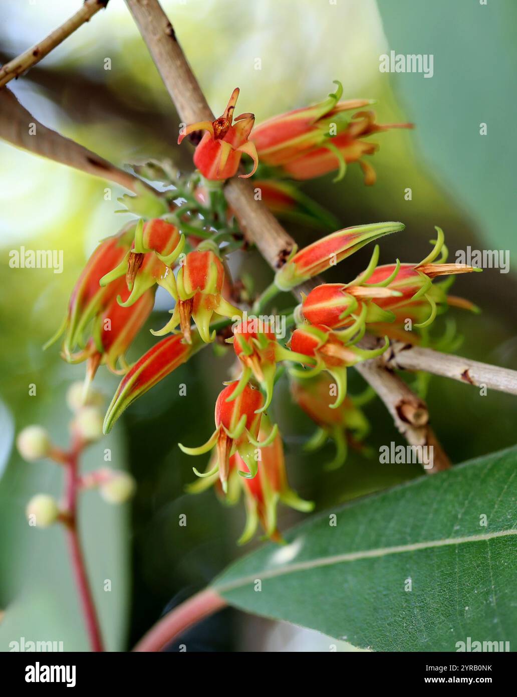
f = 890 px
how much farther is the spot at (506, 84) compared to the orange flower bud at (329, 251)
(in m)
roughly 0.059 metres
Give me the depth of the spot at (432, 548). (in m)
roughly 0.206 metres
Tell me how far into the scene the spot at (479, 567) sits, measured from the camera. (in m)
roughly 0.195 metres
